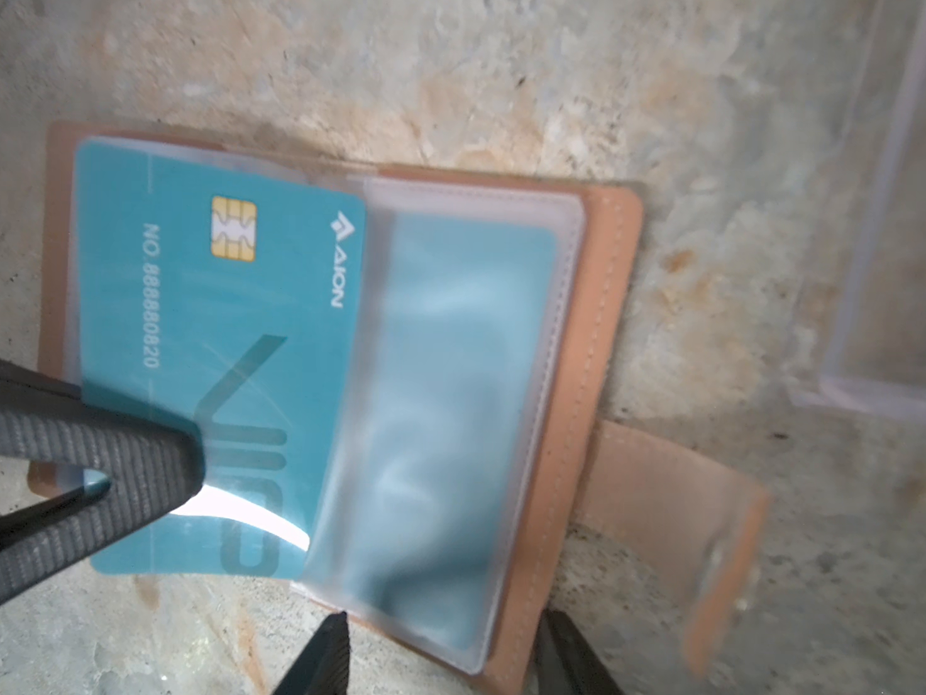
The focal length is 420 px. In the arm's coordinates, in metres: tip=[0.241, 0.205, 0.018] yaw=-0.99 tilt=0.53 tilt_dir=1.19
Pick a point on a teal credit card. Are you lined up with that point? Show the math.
Teal credit card: pixel (218, 258)
Going straight down, the gripper lands at: (460, 608)
Gap right in the image: about -0.046 m
Gap up in the image: about 0.076 m
Image right, in the arm's axes = (cos(yaw), sin(yaw)) = (cos(-0.99), sin(-0.99)) = (0.549, -0.836)
Image up, in the arm's axes = (-sin(yaw), cos(yaw)) = (0.836, 0.549)
Move = gap right * image right + gap up * image up = -0.046 * (0.549, -0.836) + 0.076 * (0.836, 0.549) = (0.038, 0.080) m
Target = tip + move = (0.241, 0.205) + (0.038, 0.080) = (0.279, 0.285) m
Length of the move = sqrt(0.038^2 + 0.080^2) = 0.089 m
Lined up (within 0.02 m)? 0.089 >= 0.02, so no
